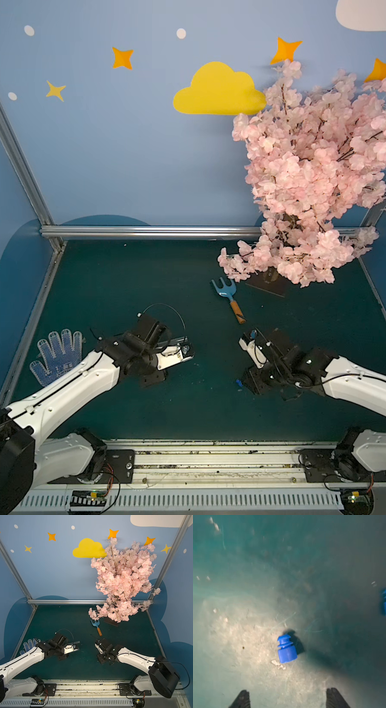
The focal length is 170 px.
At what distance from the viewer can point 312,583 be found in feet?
0.485

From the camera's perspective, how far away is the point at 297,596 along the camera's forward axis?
151 millimetres

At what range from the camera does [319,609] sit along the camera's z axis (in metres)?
0.147

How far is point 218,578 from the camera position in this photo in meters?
0.166

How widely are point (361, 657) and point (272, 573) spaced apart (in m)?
0.103

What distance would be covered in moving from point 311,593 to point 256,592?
0.052 m

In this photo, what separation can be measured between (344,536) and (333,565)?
0.079ft

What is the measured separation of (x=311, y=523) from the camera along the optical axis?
0.146m

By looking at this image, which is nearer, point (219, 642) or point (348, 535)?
point (348, 535)

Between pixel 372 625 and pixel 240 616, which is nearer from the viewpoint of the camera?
pixel 372 625

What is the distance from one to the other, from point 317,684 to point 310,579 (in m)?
0.087

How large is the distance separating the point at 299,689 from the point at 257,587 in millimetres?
96

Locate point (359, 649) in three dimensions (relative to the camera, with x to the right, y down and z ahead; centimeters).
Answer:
(5.8, 3.0, 14.2)

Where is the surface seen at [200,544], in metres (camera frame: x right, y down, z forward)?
(-0.093, -0.065, 0.169)

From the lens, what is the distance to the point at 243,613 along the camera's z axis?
16.2 cm

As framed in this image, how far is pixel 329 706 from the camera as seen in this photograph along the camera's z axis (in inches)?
3.92

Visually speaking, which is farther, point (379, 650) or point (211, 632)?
point (211, 632)

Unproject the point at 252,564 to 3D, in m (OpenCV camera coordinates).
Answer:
(-0.036, -0.042, 0.158)

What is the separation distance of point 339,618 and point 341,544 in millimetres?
59

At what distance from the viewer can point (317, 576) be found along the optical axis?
0.147 meters

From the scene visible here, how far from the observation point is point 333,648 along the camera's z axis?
0.146m
